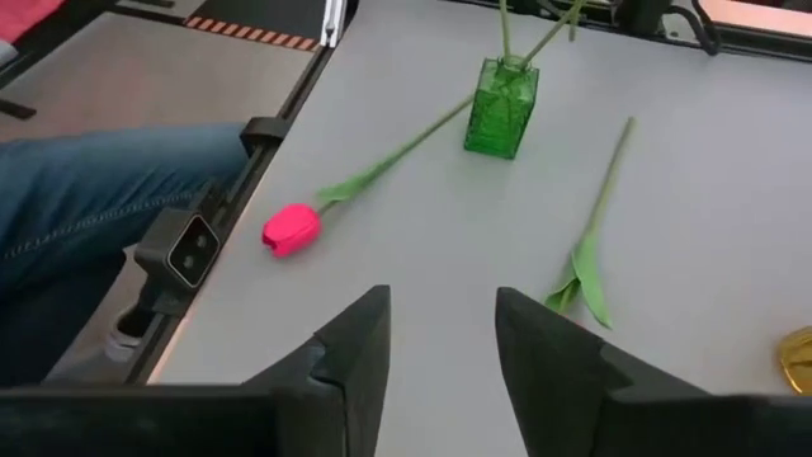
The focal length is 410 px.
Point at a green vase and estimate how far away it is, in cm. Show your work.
Pixel: (509, 81)
Endpoints: (491, 155), (514, 56)
Apparent span = sqrt((514 - 491)^2 + (155 - 56)^2) = 102 px
Actual span ≈ 8.9 cm
Depth = focal length * actual span / apparent span = 410 * 8.9 / 102 = 35.8 cm
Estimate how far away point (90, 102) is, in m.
1.634
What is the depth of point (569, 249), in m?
0.348
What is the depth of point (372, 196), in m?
0.368
